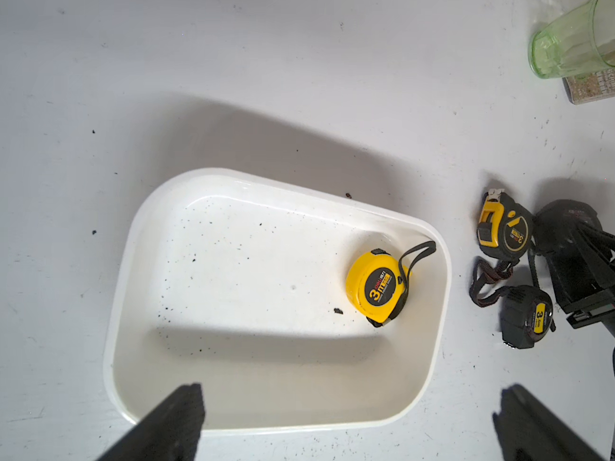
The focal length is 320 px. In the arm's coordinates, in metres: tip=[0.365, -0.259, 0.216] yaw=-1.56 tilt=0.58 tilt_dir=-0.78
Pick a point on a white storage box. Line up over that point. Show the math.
White storage box: at (123, 284)
Spot straight below the gripper: (253, 263)
Error right in the picture ≈ -0.082 m
Error up in the picture ≈ 0.008 m (measured parallel to the ground, though from here the point appears below the landing spot)
Picture right, in the arm's axes = (cos(yaw), sin(yaw)) = (cos(-1.56), sin(-1.56)) = (0.011, -1.000)
Picture up, in the arm's axes = (-sin(yaw), cos(yaw)) = (1.000, 0.011)
Move = error right × picture right + error up × picture up = -0.082 × (0.011, -1.000) + 0.008 × (1.000, 0.011) = (0.007, 0.082) m
New position = tip + move = (0.365, -0.259) + (0.007, 0.082) = (0.372, -0.177) m
Distance to move = √(0.007² + 0.082²) = 0.082 m
Already lined up (within 0.02 m)? 0.082 ≥ 0.02, so no
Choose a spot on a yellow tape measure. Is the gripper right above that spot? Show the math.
Yellow tape measure: at (377, 286)
Spot straight below the gripper: (253, 263)
Error right in the picture ≈ 0.106 m
Error up in the picture ≈ -0.024 m
Picture right, in the arm's axes = (cos(yaw), sin(yaw)) = (cos(-1.56), sin(-1.56)) = (0.011, -1.000)
Picture up, in the arm's axes = (-sin(yaw), cos(yaw)) = (1.000, 0.011)
Move = error right × picture right + error up × picture up = 0.106 × (0.011, -1.000) + (-0.024) × (1.000, 0.011) = (-0.023, -0.106) m
New position = tip + move = (0.365, -0.259) + (-0.023, -0.106) = (0.342, -0.365) m
Distance to move = √((-0.023)² + (-0.106)²) = 0.108 m
Lined up (within 0.02 m)? 0.108 ≥ 0.02, so no
